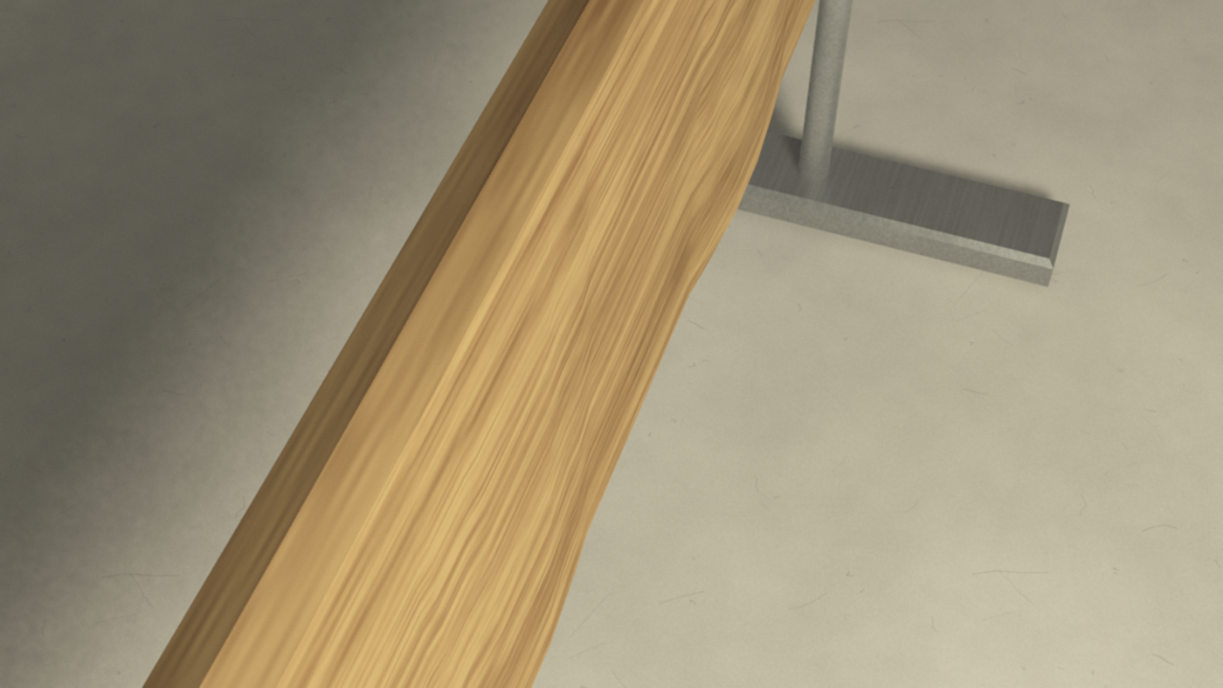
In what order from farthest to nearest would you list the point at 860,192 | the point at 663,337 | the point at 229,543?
1. the point at 860,192
2. the point at 663,337
3. the point at 229,543

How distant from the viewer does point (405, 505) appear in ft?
0.727

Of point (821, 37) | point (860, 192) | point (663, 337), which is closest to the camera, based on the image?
point (663, 337)

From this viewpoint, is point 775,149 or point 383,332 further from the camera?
point 775,149

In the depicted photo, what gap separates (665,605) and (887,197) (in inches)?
6.35

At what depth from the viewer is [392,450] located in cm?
21.5

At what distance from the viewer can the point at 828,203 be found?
0.564 metres

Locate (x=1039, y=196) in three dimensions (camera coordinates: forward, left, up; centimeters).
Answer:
(56.7, -13.5, 4.6)

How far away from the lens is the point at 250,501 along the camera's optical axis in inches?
19.72

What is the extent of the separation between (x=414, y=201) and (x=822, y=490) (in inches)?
6.60

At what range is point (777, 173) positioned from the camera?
0.573m

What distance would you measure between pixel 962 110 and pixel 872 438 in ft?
0.487

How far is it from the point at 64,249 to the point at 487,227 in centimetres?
36.0

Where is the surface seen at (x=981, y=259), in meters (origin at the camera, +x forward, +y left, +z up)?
(0.556, -0.114, 0.026)

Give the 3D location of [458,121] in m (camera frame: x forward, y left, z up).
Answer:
(0.605, 0.052, 0.075)

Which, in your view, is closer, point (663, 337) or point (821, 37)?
point (663, 337)

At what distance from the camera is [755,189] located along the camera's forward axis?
1.866 feet

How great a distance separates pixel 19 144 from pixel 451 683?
1.297ft

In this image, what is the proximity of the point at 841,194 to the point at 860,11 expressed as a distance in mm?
108

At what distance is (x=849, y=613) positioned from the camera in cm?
47.9

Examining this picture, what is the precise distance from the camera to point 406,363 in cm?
22.3

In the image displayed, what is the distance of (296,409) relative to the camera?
1.714 ft
